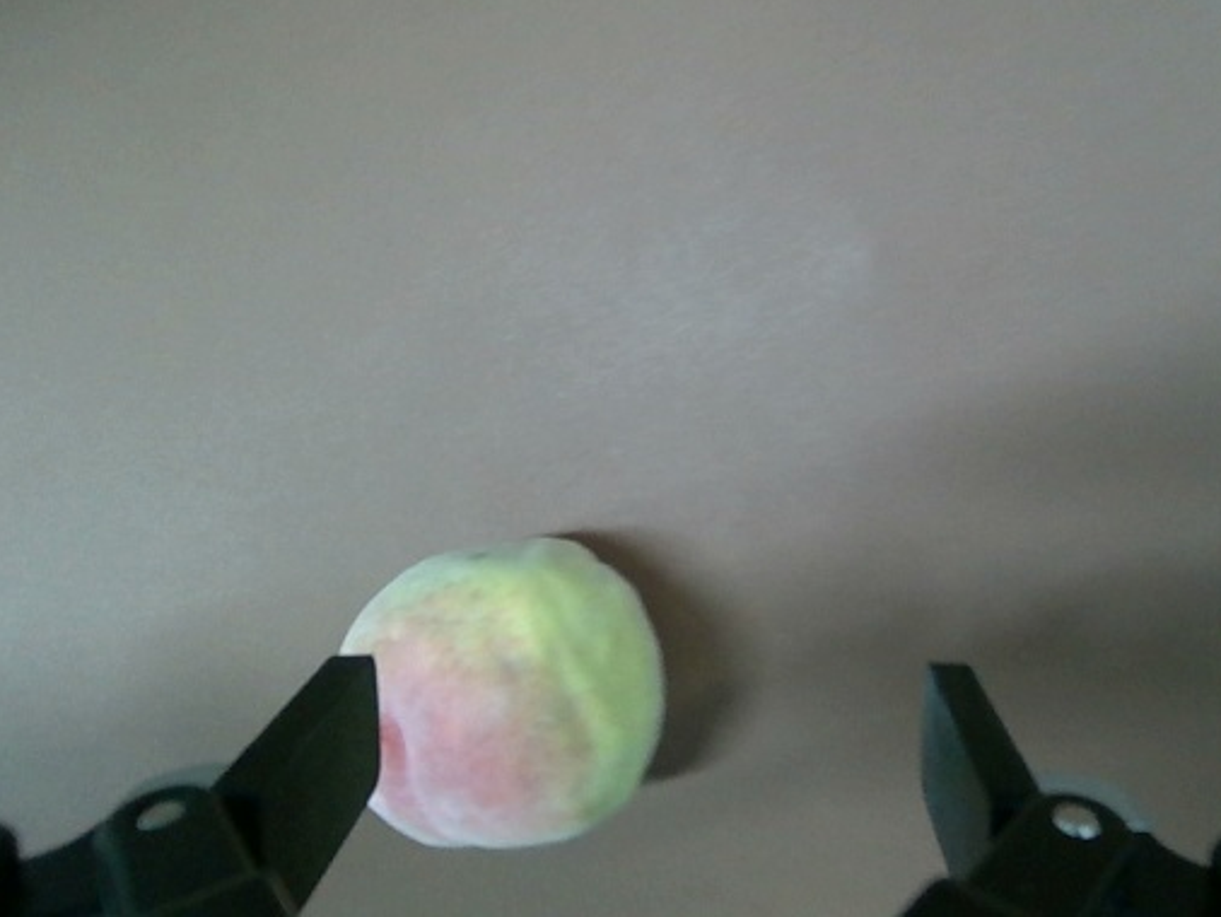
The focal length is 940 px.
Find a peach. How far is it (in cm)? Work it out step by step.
Pixel: (517, 652)
Endpoints: (483, 550), (532, 843)
Span in the image = sqrt((532 - 483)^2 + (843 - 550)^2) = 297 px
Real span: about 6.5 cm
Distance from the camera = focal length * real span / span in the image = 940 * 6.5 / 297 = 20.6 cm
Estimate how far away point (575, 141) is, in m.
0.27
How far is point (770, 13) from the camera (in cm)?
25.1
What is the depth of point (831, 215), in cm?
24.6
